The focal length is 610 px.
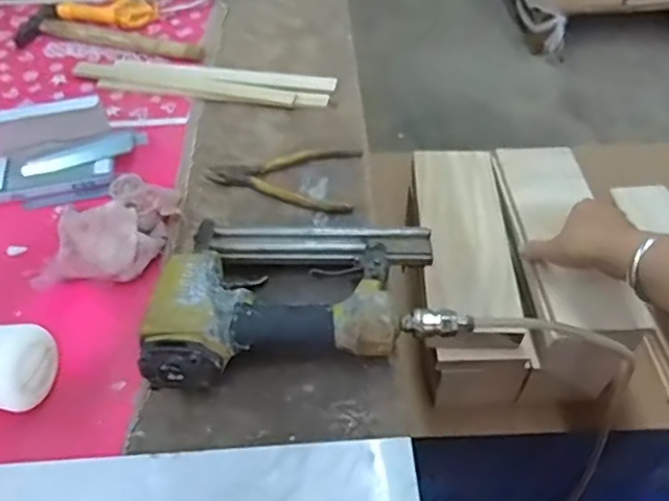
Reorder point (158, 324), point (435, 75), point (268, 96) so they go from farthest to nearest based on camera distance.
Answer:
point (435, 75), point (268, 96), point (158, 324)

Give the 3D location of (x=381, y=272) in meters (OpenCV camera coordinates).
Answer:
(0.040, 0.019, 0.524)

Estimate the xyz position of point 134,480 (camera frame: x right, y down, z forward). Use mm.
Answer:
(-141, 163, 433)

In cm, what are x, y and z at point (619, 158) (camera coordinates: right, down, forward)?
(44.0, -14.3, 94.7)

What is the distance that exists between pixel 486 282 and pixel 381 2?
188.8 centimetres

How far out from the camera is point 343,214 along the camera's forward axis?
600mm

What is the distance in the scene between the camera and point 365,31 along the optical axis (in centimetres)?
233.3

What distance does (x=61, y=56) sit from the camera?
779mm

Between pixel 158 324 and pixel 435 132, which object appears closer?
pixel 158 324

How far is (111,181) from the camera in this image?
63.2cm

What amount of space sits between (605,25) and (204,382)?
1.90m

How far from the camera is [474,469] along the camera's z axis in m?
0.93

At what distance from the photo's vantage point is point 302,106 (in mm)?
709

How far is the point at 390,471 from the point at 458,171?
17.94 inches

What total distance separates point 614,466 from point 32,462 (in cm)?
84.9

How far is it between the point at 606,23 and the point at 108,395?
1929 millimetres

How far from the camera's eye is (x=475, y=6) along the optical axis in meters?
2.21

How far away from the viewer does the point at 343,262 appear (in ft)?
1.75

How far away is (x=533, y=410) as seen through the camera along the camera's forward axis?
74.5 centimetres

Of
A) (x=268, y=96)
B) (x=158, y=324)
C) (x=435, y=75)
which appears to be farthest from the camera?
(x=435, y=75)

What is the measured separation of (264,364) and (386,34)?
2.06 metres

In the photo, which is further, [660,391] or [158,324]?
[660,391]

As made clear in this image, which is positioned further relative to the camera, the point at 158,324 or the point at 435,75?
the point at 435,75
